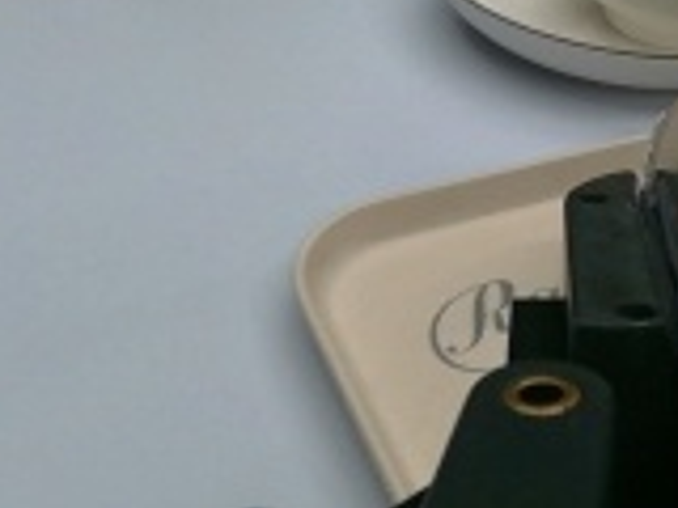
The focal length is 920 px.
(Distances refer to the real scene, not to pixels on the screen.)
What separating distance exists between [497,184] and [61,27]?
208 millimetres

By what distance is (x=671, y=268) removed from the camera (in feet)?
0.29

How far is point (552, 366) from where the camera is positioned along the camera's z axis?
0.249 ft

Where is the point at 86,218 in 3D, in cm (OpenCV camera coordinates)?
(-7.4, -1.2, 30.6)

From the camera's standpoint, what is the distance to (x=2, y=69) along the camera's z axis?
0.38 m

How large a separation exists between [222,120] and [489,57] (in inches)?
4.46

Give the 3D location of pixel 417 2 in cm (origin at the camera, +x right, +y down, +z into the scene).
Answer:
(3.7, -11.7, 42.4)

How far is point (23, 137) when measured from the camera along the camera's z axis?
0.34 m

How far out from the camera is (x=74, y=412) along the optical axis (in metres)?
0.25

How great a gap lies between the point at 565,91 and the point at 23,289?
0.20 metres

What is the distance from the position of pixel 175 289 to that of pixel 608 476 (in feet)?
0.73

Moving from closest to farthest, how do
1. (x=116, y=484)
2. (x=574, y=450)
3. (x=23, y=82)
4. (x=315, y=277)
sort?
(x=574, y=450)
(x=116, y=484)
(x=315, y=277)
(x=23, y=82)

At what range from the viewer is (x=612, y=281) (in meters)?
0.09

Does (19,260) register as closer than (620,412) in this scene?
No

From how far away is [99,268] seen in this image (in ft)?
0.94

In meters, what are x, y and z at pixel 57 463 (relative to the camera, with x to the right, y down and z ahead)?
(-0.062, 0.048, 0.234)

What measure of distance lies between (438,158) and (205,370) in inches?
4.61

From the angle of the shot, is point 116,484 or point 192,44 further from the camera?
point 192,44

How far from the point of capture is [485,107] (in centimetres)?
35.1

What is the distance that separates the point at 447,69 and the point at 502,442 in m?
0.32

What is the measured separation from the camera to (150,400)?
247 millimetres

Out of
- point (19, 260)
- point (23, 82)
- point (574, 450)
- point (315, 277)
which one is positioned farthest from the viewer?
point (23, 82)

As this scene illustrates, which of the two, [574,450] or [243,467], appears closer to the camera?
[574,450]
